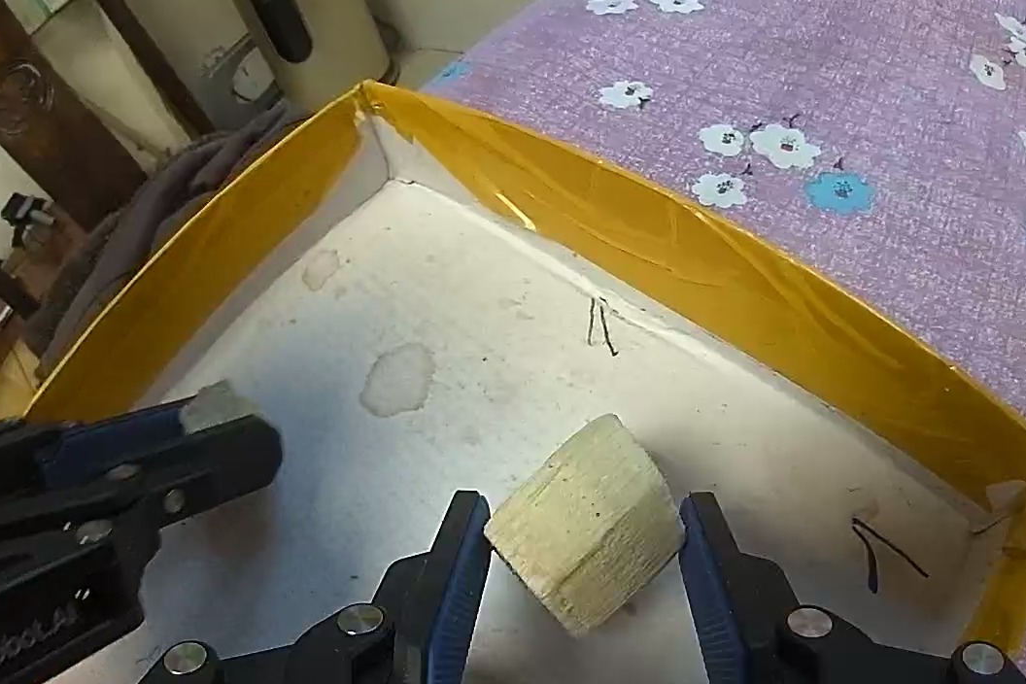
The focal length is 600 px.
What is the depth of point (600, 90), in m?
0.23
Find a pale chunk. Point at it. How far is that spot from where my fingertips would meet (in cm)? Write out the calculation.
Where the fingertips would meet: pixel (582, 517), depth ~ 12.9 cm
Pale chunk: pixel (590, 527), depth ~ 10.0 cm
Forward = object depth - fingertip depth = 10.0 - 12.9 = -2.9 cm
Right of the fingertips ~ 0.1 cm
Down from the fingertips ~ -0.7 cm
Straight-line distance = sqrt(forward**2 + right**2 + down**2) = sqrt((-2.9)**2 + 0.1**2 + (-0.7)**2) = 3.0 cm
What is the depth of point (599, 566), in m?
0.10
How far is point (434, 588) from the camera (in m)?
0.08
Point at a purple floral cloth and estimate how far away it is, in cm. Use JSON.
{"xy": [1006, 153], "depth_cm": 18.0}
